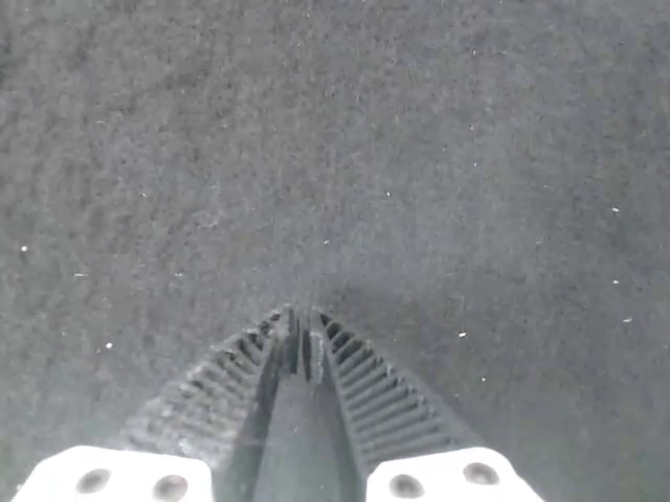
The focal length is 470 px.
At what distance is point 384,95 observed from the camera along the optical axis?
14.8cm

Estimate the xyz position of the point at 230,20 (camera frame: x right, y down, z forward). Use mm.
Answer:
(-31, -71, 150)

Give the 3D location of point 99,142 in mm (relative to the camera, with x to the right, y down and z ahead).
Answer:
(-70, -32, 146)

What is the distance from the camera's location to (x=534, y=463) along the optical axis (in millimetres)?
137

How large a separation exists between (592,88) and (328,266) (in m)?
0.099

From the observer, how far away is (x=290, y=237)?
0.477 feet

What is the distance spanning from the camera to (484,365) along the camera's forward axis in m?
0.144

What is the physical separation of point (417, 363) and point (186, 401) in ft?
0.247

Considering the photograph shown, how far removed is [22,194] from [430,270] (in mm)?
127

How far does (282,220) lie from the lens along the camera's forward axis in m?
0.145

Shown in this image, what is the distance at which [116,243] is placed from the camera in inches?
5.64

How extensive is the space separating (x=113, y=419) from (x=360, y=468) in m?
0.091

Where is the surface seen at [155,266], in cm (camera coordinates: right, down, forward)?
(-5.2, 0.6, 14.3)

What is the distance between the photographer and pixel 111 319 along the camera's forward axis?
0.141 m

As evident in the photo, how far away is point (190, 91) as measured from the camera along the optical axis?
14.8 centimetres

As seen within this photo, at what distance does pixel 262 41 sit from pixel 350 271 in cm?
7.7

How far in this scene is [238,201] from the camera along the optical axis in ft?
0.477

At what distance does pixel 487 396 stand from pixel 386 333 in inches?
1.34
